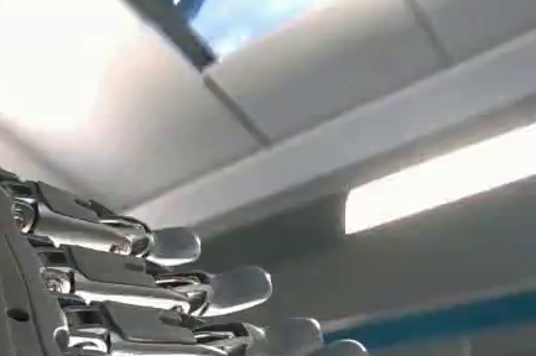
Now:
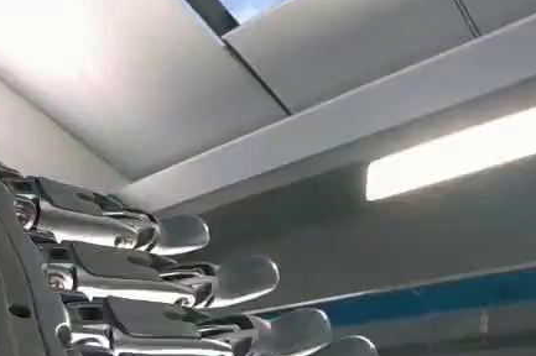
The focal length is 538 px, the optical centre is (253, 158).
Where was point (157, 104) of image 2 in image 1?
[138, 139]
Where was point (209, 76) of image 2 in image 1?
[189, 110]
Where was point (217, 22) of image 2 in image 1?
[196, 58]
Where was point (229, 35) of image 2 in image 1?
[209, 70]
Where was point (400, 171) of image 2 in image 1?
[377, 200]
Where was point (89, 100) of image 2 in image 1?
[70, 136]
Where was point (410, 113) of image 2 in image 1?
[387, 143]
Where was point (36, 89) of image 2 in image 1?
[16, 126]
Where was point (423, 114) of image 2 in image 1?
[400, 144]
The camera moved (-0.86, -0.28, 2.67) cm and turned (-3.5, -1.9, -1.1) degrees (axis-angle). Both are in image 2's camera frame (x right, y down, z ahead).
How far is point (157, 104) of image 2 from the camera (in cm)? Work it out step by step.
Same point in image 1: (138, 139)
Lens distortion: small
Corrected for the turn = (138, 139) rotated by (3.5, 1.9, 1.1) degrees = (157, 104)
Parallax in x = 157 − 157 = 0 px, too small to triangulate
Depth by eye ≈ 353.2 cm
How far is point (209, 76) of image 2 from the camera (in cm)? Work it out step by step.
Same point in image 1: (189, 110)
Lens distortion: small
Corrected for the turn = (189, 110) rotated by (3.5, 1.9, 1.1) degrees = (208, 76)
Parallax in x = 208 − 209 = -1 px, too small to triangulate
Depth by eye ≈ 329.9 cm
